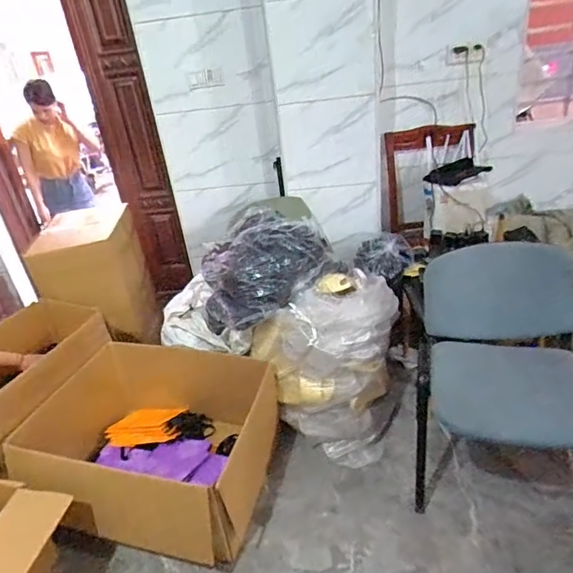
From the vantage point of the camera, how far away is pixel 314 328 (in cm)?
146.8

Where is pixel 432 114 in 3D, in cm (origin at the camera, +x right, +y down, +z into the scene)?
(58.5, -68.9, 180.6)

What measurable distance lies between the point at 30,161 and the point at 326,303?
1780 mm

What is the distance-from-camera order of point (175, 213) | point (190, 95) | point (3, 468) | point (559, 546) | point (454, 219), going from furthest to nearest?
point (175, 213)
point (190, 95)
point (454, 219)
point (3, 468)
point (559, 546)

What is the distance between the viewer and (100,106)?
2.05m

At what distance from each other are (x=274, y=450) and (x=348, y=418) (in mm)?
281

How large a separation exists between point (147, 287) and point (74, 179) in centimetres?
72.8

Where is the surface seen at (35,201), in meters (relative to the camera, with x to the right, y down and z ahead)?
(-1.326, -0.448, 2.384)

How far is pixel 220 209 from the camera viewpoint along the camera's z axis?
2.13m

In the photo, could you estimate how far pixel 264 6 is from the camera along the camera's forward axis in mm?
1655

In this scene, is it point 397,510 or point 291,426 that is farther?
point 291,426

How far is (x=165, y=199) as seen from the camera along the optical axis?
2.28 metres

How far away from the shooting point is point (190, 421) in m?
1.65

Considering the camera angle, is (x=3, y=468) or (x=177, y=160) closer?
(x=3, y=468)

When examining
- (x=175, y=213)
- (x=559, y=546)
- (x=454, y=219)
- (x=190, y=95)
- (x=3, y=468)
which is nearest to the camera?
(x=559, y=546)

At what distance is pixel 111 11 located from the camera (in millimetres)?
1862

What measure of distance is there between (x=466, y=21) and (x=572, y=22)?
1.508 ft

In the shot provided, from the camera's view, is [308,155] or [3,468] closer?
[3,468]

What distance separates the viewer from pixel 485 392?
1582 mm

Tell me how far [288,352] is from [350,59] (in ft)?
3.58

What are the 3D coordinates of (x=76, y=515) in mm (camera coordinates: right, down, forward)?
(-619, 674, 1328)

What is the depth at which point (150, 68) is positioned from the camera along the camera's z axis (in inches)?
72.45

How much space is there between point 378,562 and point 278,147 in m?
1.53
